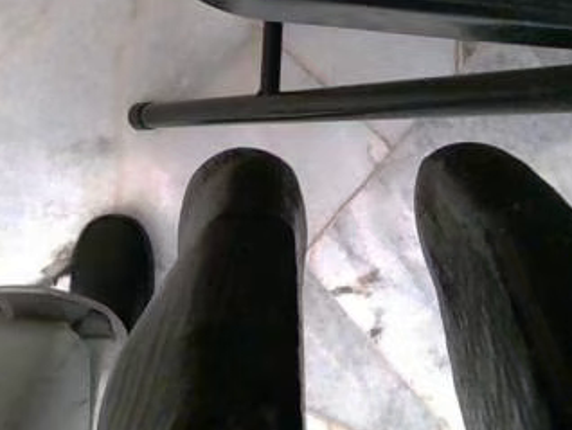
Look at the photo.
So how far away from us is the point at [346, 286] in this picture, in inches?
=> 26.8 inches.
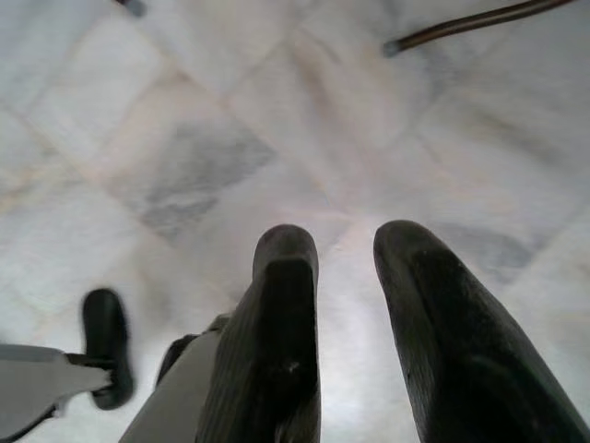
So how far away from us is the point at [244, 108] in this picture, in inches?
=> 26.5 inches.
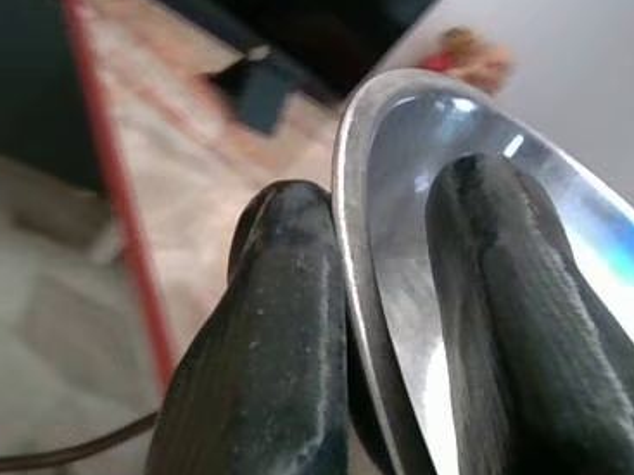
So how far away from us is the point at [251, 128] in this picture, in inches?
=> 29.7 inches.
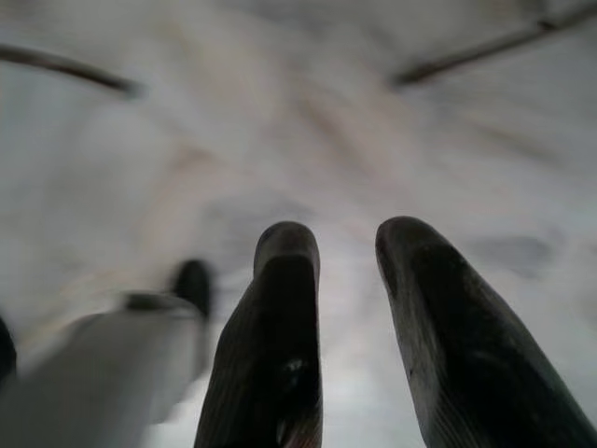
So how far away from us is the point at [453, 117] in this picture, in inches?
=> 30.3 inches.
